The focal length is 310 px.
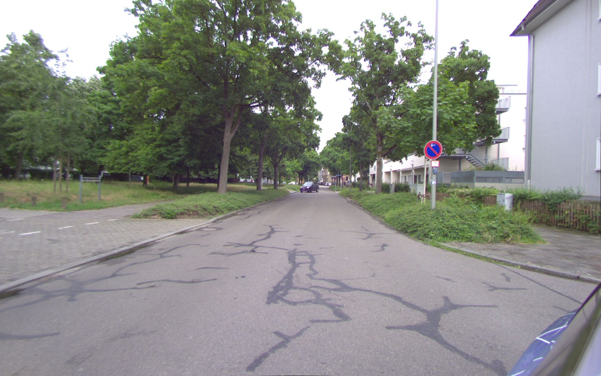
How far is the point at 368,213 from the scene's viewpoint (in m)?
15.8

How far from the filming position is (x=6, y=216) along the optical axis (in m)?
10.1

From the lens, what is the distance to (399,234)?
9.61m

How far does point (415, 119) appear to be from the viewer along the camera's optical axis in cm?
1325

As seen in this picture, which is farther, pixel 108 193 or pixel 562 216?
pixel 108 193

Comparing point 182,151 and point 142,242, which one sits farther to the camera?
point 182,151

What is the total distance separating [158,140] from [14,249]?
57.7 ft

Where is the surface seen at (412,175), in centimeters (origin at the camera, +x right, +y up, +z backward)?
(1534, 113, -4102)

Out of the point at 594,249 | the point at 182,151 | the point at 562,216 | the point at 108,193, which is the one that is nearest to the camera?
the point at 594,249

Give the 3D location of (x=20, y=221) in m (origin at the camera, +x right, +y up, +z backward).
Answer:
(-8.49, -1.09, -9.56)

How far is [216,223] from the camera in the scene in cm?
1133

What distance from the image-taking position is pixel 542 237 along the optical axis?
26.7 ft

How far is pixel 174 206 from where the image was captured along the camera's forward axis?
12075 millimetres

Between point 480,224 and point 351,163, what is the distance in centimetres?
2849

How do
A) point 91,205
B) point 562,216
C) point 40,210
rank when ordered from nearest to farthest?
point 562,216, point 40,210, point 91,205

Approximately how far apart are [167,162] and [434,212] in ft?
59.9

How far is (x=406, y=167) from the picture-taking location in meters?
44.2

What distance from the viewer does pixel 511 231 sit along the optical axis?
26.4 feet

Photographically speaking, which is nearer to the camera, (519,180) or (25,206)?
(25,206)

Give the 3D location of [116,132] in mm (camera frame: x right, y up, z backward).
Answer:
(-16475, 4603, -28391)

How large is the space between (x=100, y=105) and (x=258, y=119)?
13429 mm

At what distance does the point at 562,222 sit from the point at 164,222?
1359cm

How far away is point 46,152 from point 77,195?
2.76m
